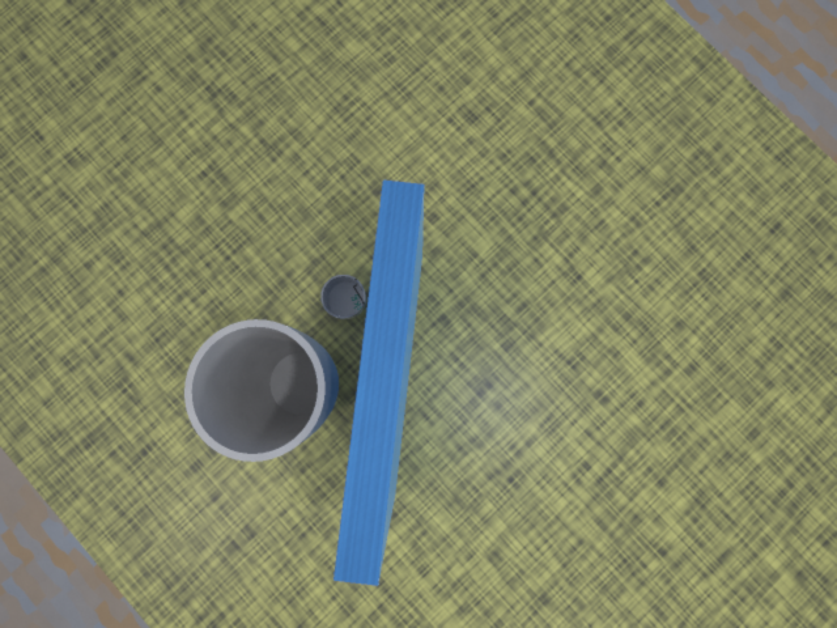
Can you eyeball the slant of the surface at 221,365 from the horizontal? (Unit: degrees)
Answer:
88
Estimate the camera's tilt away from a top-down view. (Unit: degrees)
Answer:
6
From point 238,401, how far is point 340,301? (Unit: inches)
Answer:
4.6
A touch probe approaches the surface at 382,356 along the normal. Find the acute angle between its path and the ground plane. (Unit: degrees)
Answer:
90
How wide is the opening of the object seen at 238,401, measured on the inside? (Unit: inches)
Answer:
3.0
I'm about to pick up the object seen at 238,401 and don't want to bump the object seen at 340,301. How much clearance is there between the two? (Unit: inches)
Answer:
1.0
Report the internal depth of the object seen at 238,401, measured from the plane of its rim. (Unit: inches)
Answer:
4.7
